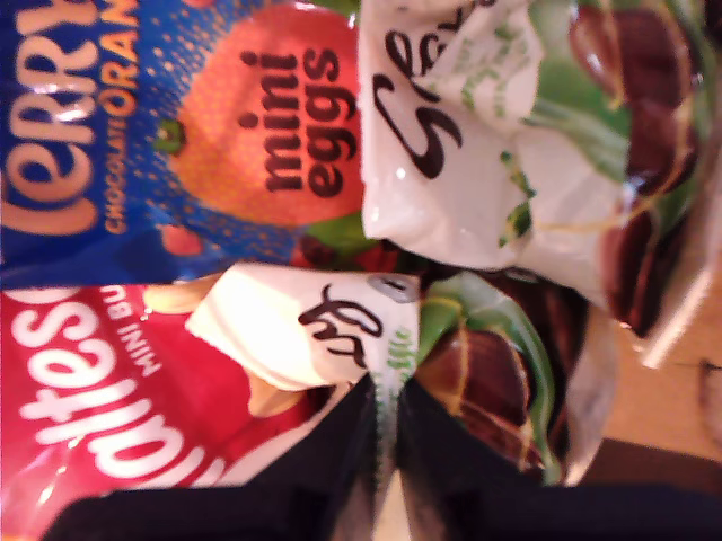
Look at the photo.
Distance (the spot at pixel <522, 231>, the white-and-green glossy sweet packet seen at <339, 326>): 5.2 centimetres.
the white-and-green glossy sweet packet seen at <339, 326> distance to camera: 12.5 centimetres.
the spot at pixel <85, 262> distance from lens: 12.2 centimetres.
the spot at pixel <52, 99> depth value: 12.0 centimetres.
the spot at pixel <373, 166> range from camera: 13.2 centimetres.
